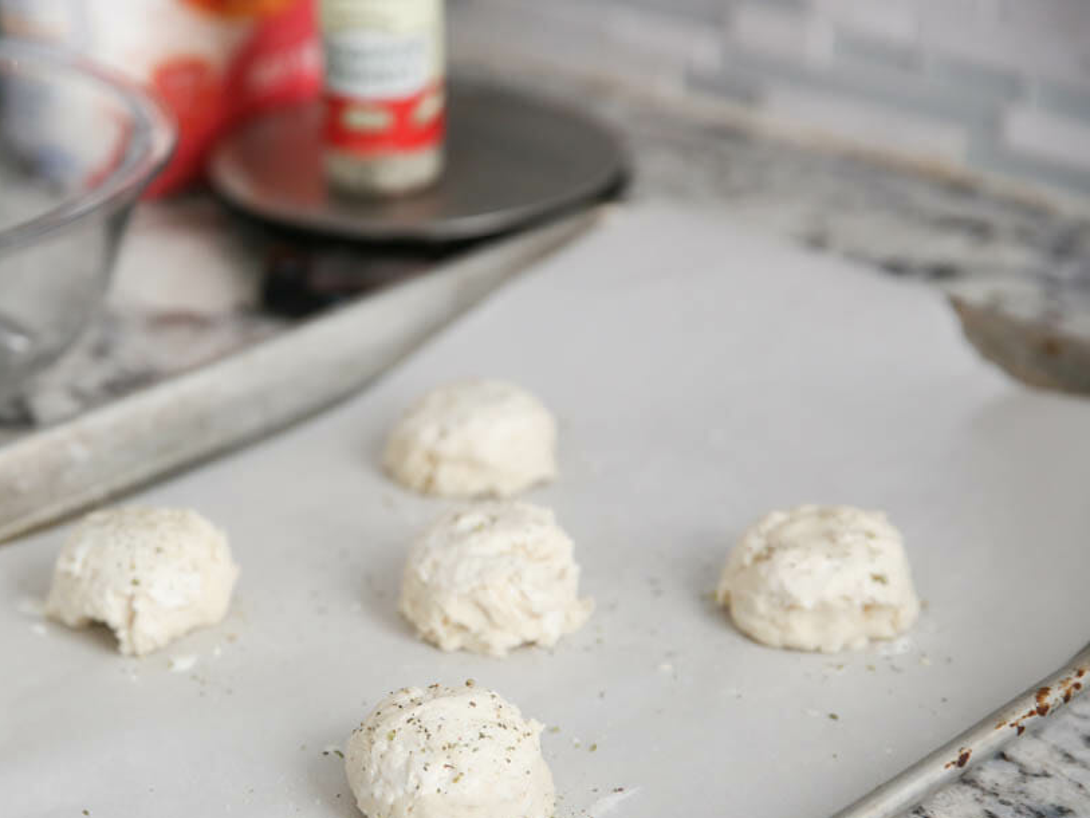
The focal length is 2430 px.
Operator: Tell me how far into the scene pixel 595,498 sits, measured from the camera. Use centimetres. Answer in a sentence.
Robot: Along the camera's viewing axis, pixel 595,498 is 83.8 centimetres out.
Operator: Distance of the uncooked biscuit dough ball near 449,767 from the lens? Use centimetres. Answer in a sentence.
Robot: The camera sees the uncooked biscuit dough ball near 449,767 at a depth of 69.7 centimetres.
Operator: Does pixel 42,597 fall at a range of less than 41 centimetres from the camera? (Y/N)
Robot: N
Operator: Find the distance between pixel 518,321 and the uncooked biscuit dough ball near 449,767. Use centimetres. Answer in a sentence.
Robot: Measured in 3D, the distance from pixel 518,321 to the uncooked biscuit dough ball near 449,767 is 27.1 centimetres.
